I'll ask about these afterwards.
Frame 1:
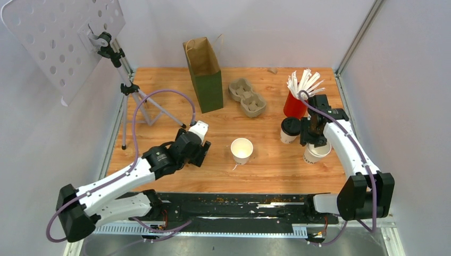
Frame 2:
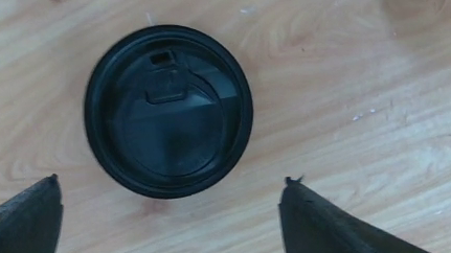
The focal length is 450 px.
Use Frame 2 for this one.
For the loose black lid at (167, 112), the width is 9.3 cm.
